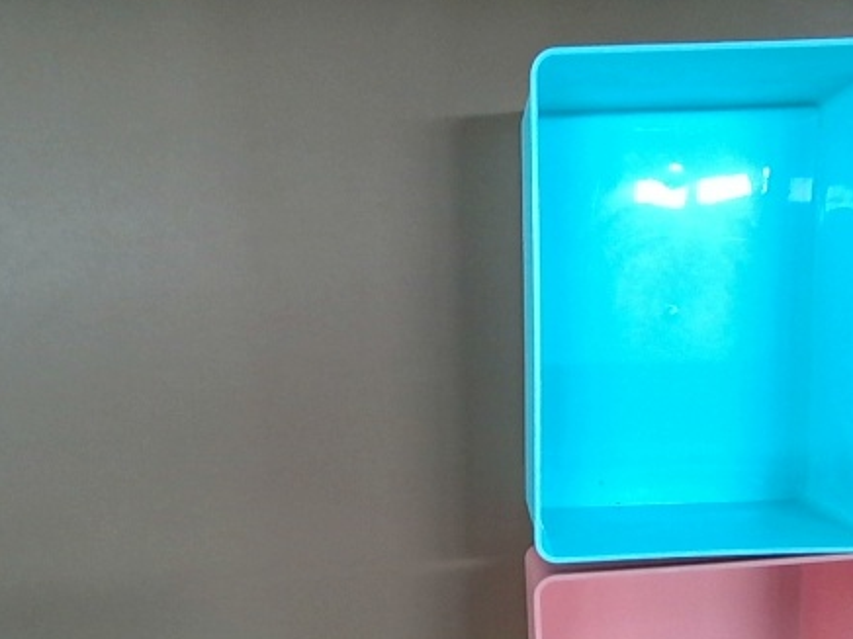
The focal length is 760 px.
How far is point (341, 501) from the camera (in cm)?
58.8
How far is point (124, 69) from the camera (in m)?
0.544
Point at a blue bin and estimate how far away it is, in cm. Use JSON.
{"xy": [722, 190], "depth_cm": 55.9}
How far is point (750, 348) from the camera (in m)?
0.575
